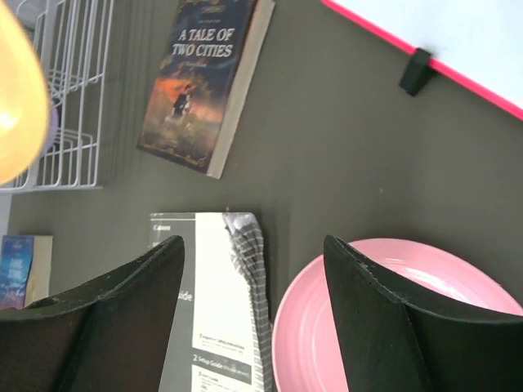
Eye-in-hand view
**Question:** Forward gap along the gripper's pointing direction between gripper tips and the whiteboard @ (472, 37) (mm)? A rough figure will do. Number only.
**Answer:** 139

**Question:** fingertips to the small black clip @ (418, 73) under 110 mm?
**Answer:** no

**Question:** am i left of the whiteboard @ (472, 37)
**Answer:** yes

